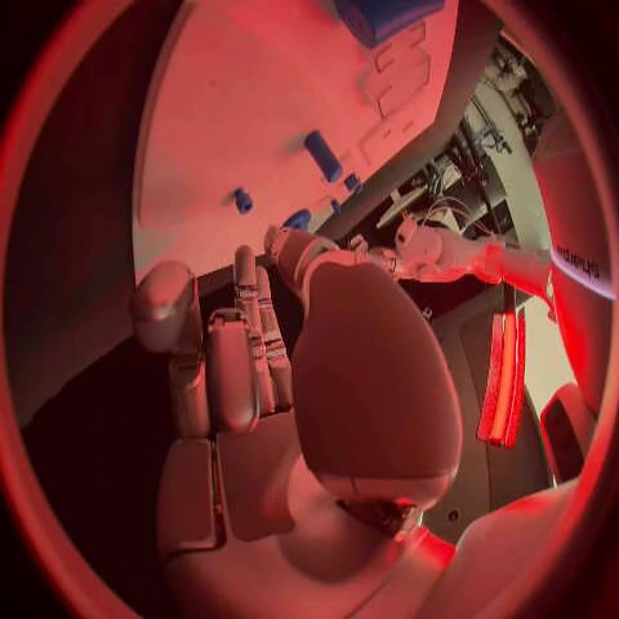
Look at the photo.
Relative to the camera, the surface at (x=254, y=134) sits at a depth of 9 centimetres.
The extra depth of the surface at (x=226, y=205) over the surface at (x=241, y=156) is 3 centimetres.
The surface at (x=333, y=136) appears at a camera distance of 14 centimetres.
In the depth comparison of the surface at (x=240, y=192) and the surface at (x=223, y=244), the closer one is the surface at (x=240, y=192).
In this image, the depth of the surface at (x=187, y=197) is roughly 9 centimetres.
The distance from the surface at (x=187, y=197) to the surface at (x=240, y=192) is 4 centimetres.
